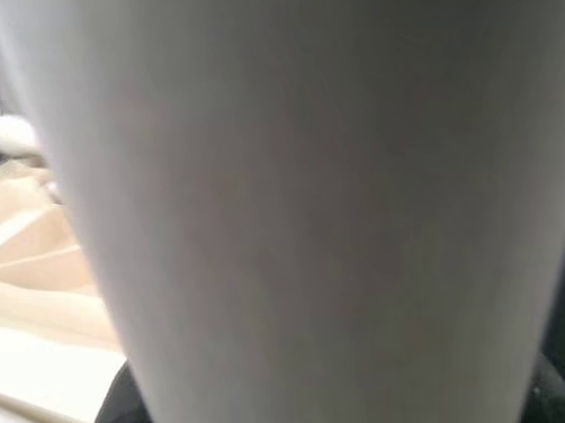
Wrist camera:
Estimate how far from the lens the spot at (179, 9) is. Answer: 3.7 centimetres
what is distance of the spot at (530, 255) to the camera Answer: 4.8 centimetres
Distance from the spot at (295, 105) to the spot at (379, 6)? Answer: 1.0 centimetres
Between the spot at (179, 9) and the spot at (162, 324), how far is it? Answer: 3.4 centimetres
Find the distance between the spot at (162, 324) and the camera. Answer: 5.3 centimetres
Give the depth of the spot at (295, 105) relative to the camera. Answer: 3.9 centimetres
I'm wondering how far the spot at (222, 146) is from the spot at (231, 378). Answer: 2.8 centimetres
